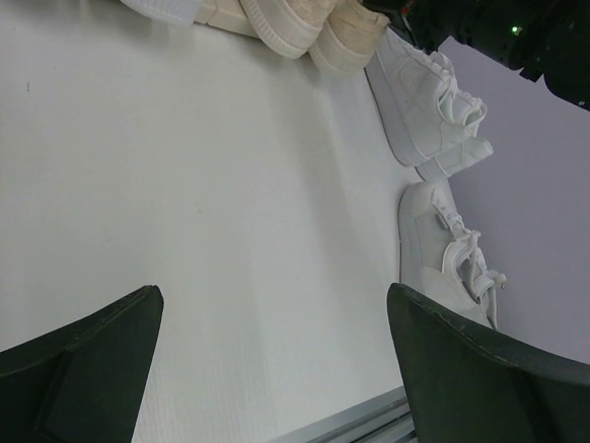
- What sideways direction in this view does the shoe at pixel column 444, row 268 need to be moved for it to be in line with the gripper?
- left
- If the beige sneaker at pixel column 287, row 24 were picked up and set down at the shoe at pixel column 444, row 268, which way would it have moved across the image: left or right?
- right
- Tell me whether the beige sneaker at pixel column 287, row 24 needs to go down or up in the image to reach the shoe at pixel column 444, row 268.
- down
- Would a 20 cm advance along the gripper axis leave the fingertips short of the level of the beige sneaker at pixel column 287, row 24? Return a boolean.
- true
